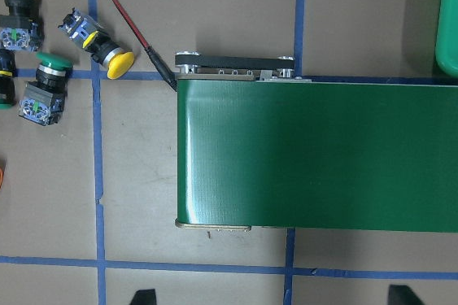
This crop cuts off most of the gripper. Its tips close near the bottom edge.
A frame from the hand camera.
* **claw alignment to the conveyor belt near 335,154:** right: 3.2 in, up: 1.5 in
* **the conveyor belt near 335,154 ahead of fingertips along the approach axis:** 8.8 in
